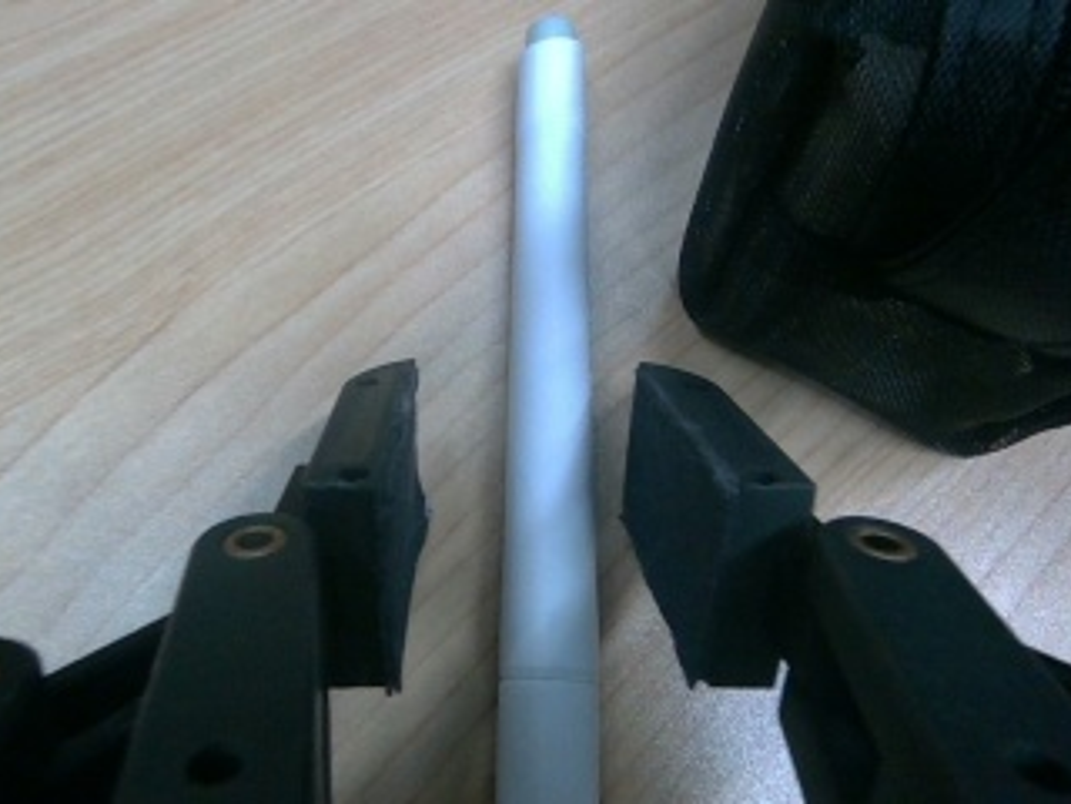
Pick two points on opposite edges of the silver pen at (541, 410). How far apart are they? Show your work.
True size ≈ 1.2 cm
Endpoints: (510, 410), (590, 410)
Apparent size = 590 − 510 = 80 px
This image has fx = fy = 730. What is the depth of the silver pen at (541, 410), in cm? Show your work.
Distance from the camera = focal length × true size ÷ apparent size = 730 × 1.2 ÷ 80 = 10.9 cm
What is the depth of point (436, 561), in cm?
10.8
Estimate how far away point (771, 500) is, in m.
0.068
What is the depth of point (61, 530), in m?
0.110
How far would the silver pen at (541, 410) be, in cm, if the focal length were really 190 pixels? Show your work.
Distance from the camera = focal length × true size ÷ apparent size = 190 × 1.2 ÷ 80 = 2.9 cm
